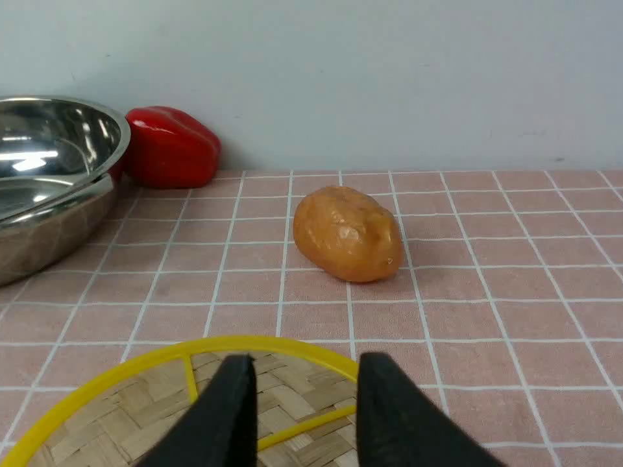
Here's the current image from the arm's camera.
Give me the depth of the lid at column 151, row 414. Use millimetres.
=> 278 millimetres
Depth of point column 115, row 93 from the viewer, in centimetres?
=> 56.5 centimetres
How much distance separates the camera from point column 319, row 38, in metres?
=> 0.536 metres
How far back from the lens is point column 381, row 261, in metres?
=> 0.369 metres
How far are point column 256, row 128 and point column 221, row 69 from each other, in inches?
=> 2.6 inches
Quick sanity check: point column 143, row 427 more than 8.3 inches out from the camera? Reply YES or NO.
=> YES
